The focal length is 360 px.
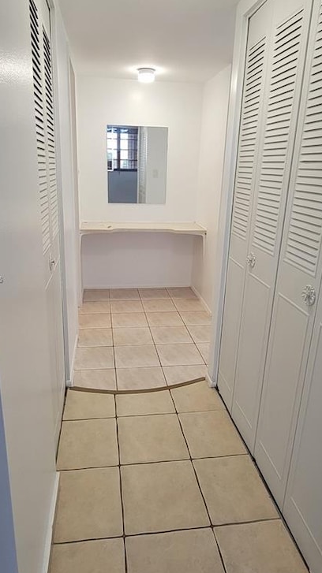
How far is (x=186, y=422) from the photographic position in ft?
7.12

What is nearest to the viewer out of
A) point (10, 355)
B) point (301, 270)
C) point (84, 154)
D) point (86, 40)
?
point (10, 355)

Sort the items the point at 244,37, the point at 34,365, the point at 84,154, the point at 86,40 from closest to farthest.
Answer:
the point at 34,365 → the point at 244,37 → the point at 86,40 → the point at 84,154

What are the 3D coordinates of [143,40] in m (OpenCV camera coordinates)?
(-0.13, -1.74, 2.50)

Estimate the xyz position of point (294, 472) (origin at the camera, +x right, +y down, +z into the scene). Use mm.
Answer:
(541, 755, 1494)

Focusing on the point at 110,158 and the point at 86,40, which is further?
the point at 110,158

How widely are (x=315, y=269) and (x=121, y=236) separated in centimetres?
306

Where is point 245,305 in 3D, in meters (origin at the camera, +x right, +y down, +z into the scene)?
(0.46, 0.10, 1.98)

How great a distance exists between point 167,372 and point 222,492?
1.05 m

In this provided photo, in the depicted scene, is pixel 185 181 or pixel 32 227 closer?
pixel 32 227

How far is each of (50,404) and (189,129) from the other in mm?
3398

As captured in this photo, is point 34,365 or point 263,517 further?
point 263,517

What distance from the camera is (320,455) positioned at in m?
1.32

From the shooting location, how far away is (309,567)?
1.39m

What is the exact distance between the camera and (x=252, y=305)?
189 cm

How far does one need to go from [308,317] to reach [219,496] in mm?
953

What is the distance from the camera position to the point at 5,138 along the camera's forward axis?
2.68 ft

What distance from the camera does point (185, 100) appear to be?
385 cm

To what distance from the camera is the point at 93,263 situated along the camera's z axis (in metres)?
4.27

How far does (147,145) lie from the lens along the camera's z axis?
3.92m

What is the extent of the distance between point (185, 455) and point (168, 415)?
0.33 meters

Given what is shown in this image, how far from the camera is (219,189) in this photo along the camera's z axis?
3437 mm

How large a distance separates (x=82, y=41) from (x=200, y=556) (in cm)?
314
